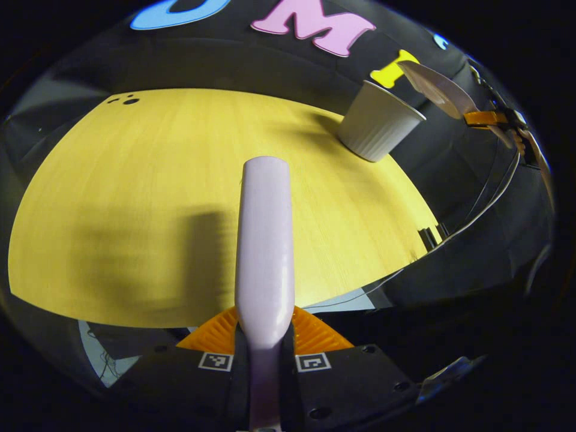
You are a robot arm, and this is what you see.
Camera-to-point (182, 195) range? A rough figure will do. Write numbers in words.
twenty-three centimetres

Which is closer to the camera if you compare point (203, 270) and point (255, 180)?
point (255, 180)

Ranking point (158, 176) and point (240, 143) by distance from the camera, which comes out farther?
point (240, 143)

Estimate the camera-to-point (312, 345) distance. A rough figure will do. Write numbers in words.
eight centimetres

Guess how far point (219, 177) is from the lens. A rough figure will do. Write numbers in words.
twenty-seven centimetres

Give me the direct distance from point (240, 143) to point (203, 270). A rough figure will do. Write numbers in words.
twenty-seven centimetres

